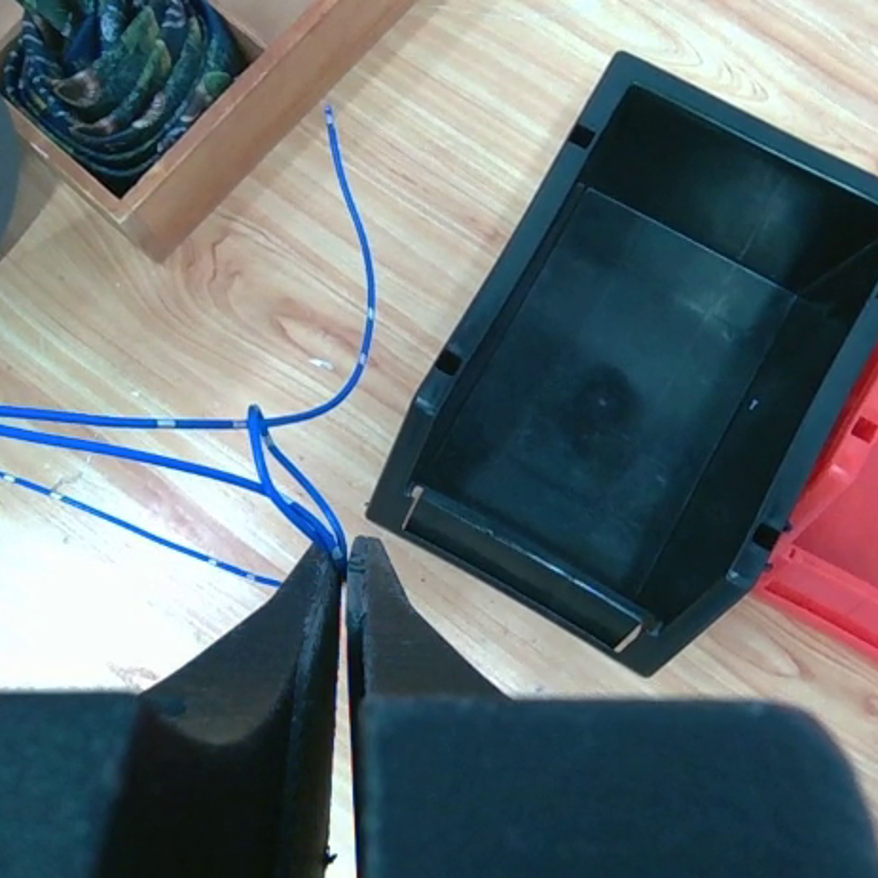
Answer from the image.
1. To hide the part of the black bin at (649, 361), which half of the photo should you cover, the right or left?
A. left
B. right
B
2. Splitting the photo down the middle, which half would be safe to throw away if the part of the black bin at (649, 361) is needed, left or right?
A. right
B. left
B
